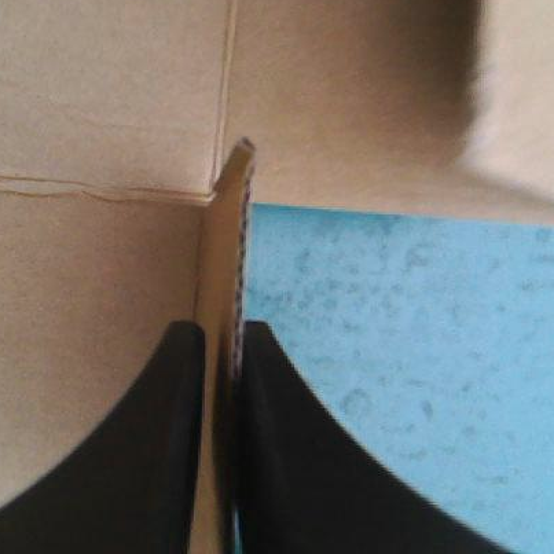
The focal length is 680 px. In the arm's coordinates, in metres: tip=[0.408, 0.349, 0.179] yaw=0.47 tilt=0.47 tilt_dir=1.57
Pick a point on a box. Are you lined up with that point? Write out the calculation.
Box: at (22, 80)
Going straight down, the gripper lands at: (155, 315)
Error right in the image: about -0.039 m
Error up in the image: about 0.066 m
Image right, in the arm's axes = (cos(yaw), sin(yaw)) = (cos(0.47), sin(0.47)) = (0.892, 0.453)
Image up, in the arm's axes = (-sin(yaw), cos(yaw)) = (-0.453, 0.892)
Move = error right * image right + error up * image up = -0.039 * (0.892, 0.453) + 0.066 * (-0.453, 0.892) = (-0.065, 0.041) m
New position = tip + move = (0.408, 0.349) + (-0.065, 0.041) = (0.343, 0.390) m
Distance to move = sqrt((-0.065)^2 + 0.041^2) = 0.077 m
Lined up (within 0.02 m)? 0.077 >= 0.02, so no
